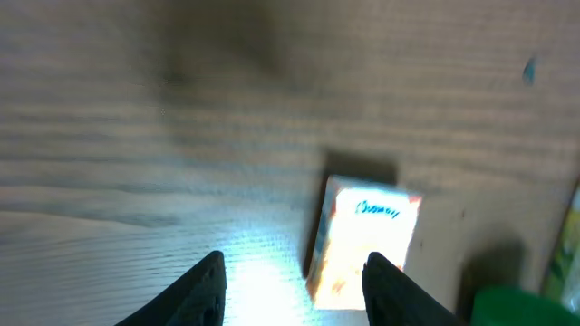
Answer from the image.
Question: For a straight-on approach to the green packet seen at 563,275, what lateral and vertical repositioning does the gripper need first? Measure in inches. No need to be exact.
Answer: Right by 9 inches; down by 4 inches

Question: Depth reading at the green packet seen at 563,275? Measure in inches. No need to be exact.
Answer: 9 inches

